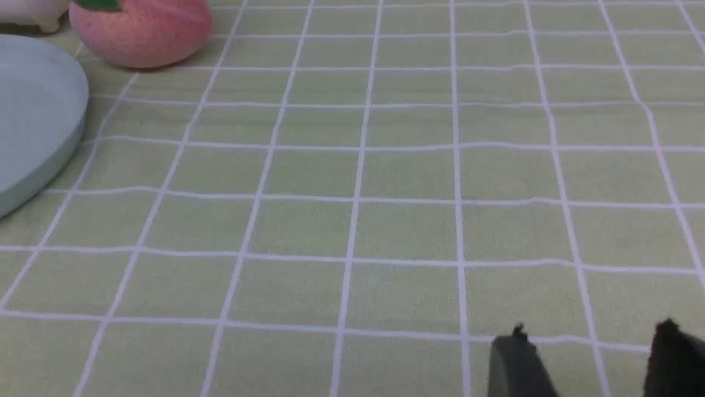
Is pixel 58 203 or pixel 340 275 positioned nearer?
pixel 340 275

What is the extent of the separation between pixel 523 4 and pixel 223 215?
0.844 ft

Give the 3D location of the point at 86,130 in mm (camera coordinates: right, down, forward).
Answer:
(-146, -37, 373)

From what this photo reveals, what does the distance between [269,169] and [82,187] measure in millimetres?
94

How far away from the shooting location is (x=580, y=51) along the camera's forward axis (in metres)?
0.408

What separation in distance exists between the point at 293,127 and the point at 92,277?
0.133 m

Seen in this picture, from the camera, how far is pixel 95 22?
1.242ft

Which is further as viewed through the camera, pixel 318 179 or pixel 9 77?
pixel 9 77

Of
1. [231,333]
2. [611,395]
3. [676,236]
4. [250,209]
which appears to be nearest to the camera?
[611,395]

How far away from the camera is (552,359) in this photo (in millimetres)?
253

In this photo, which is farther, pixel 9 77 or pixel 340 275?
pixel 9 77

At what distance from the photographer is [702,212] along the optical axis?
0.301 m

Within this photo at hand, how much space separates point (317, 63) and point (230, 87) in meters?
0.055

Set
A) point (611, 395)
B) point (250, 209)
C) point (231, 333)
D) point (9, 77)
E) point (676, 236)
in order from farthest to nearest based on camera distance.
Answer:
point (9, 77) > point (250, 209) > point (676, 236) > point (231, 333) > point (611, 395)

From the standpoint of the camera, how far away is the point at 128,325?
0.271m

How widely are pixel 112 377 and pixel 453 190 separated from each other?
171 millimetres

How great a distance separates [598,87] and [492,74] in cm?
5.7

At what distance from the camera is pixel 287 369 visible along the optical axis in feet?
0.830

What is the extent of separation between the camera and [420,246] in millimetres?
298

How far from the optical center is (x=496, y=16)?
44.6cm

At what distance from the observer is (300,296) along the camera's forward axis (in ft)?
0.916

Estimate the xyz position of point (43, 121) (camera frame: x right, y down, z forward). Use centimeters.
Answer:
(-17.0, -4.2, 37.2)

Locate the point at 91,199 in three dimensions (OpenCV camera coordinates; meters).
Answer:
(-0.128, 0.000, 0.330)
